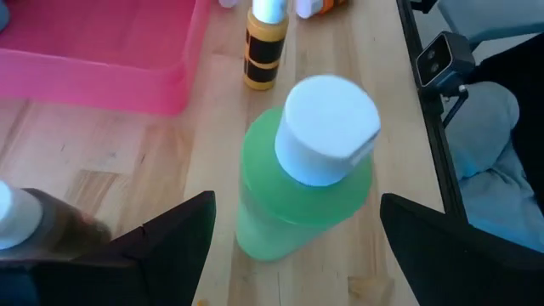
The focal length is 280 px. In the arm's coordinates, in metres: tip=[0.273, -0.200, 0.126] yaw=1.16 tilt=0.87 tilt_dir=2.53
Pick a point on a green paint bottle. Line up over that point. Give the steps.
Green paint bottle: at (302, 184)
Spot straight below the gripper: (299, 203)
Offset right in the image: about -0.006 m
Offset up in the image: about -0.001 m
Image right, in the arm's axes = (cos(yaw), sin(yaw)) = (cos(1.16), sin(1.16)) = (0.399, 0.917)
Image up, in the arm's axes = (-sin(yaw), cos(yaw)) = (-0.917, 0.399)
Move = offset right * image right + offset up * image up = -0.006 * (0.399, 0.917) + (-0.001) * (-0.917, 0.399) = (-0.001, -0.006) m
Goal = tip + move = (0.273, -0.200) + (-0.001, -0.006) = (0.272, -0.206) m
Length of the move = sqrt((-0.001)^2 + (-0.006)^2) = 0.006 m
Lined up to begin with (within 0.02 m)? 0.006 < 0.02, so yes
